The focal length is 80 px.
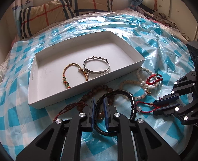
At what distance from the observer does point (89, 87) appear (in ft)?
0.49

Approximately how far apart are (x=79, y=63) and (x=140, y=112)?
186 mm

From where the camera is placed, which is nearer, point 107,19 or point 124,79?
point 124,79

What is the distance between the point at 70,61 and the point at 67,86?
8.2 cm

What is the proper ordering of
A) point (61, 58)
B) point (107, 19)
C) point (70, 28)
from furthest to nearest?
point (107, 19) → point (70, 28) → point (61, 58)

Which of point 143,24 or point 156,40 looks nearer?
point 156,40

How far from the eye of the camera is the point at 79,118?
0.07 m

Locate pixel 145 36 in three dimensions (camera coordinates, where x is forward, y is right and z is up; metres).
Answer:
(0.276, 0.224, 0.209)

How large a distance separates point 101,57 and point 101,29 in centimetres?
23.5

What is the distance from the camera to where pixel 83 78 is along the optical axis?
6.82 inches

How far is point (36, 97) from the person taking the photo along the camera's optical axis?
0.456 ft

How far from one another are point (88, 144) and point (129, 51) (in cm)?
25.1

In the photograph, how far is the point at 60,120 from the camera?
67 mm

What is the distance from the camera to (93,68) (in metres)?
0.19

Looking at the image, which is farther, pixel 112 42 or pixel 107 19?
pixel 107 19

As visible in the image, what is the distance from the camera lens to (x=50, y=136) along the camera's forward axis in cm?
4.6

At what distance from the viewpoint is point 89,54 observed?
0.22 m

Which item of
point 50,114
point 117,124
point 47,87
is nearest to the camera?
point 117,124

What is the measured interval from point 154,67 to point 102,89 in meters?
0.17

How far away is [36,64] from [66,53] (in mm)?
111

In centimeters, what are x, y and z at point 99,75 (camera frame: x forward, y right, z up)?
(17.8, 0.2, 1.2)

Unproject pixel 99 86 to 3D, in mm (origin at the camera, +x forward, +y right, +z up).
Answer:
(154, 0, -13)

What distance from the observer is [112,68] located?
0.628 feet
